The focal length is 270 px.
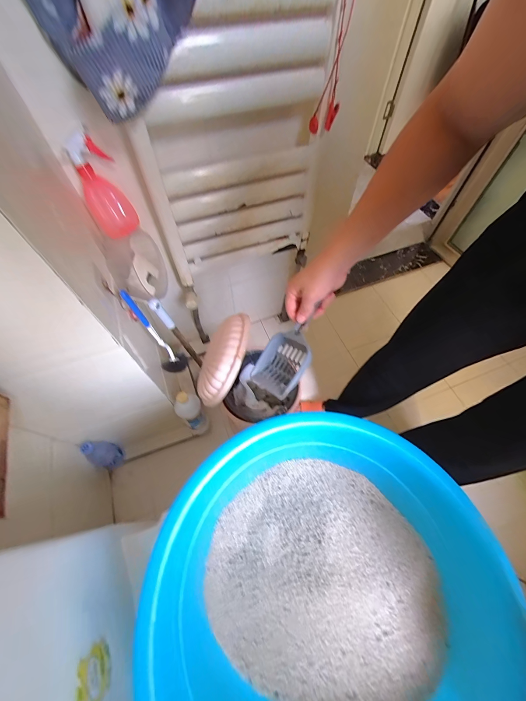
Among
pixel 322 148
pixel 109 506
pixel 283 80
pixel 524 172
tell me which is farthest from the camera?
pixel 524 172

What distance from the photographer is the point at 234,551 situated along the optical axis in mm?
468

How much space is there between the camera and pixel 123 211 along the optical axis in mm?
627

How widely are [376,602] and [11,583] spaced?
0.55m

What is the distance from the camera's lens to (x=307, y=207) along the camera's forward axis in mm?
794

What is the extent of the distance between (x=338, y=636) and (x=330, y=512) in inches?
5.92

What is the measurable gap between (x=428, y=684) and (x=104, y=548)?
541 millimetres

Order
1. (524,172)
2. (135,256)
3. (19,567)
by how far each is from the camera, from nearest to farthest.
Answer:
(19,567) → (135,256) → (524,172)

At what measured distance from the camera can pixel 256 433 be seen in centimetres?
42.7

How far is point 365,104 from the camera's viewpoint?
0.69 metres

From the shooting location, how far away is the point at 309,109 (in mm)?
615

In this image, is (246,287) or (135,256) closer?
(135,256)

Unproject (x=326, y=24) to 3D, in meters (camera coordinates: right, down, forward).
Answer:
(0.116, -0.594, 0.500)

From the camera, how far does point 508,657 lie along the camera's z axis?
1.097ft

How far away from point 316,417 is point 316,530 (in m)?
0.19

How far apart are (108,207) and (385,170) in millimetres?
568

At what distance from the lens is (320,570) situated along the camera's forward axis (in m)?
0.41

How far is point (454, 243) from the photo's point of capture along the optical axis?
1428 millimetres

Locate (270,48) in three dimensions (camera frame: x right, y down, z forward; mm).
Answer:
(13, -544, 493)

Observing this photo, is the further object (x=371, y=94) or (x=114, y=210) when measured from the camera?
(x=371, y=94)

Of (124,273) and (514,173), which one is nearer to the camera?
(124,273)

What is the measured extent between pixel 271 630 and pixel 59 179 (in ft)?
2.92

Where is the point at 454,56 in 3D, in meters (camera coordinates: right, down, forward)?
(1.120, -1.726, 1.606)
